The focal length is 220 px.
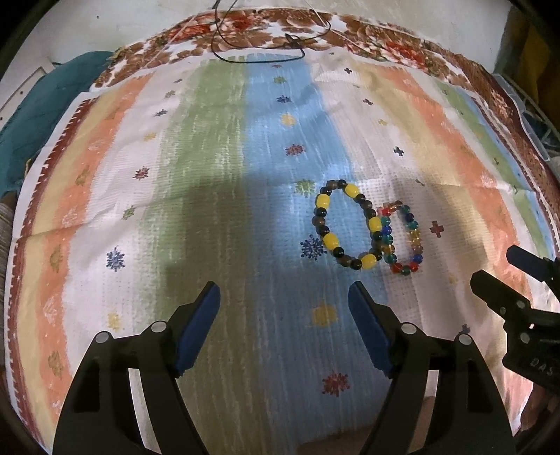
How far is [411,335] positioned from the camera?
0.217ft

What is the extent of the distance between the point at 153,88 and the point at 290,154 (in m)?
0.334

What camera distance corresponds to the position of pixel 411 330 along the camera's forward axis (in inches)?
2.70

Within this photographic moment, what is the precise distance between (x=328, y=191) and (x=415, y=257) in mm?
107

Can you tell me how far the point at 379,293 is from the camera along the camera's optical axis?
167 millimetres

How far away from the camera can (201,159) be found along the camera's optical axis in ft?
0.720

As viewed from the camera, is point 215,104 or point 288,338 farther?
point 215,104

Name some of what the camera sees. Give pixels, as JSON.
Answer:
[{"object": "thin black cord", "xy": [259, 53]}, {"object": "yellow-and-dark bracelet", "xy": [324, 204]}, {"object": "multicoloured glass bracelet", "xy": [416, 240]}, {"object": "teal cushion", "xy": [39, 116]}]

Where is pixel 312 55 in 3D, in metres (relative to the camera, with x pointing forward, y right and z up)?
(0.364, 0.065, 0.399)

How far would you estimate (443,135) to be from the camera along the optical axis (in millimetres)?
271

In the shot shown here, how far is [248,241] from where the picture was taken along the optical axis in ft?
0.597

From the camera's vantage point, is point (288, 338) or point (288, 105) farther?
point (288, 105)

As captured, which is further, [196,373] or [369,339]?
[196,373]

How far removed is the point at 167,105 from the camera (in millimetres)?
265

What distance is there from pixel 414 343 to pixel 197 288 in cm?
15.6

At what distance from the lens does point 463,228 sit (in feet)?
0.630

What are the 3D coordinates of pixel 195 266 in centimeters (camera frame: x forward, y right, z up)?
(17.0, -7.5, -3.0)

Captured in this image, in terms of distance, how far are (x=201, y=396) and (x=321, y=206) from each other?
195mm
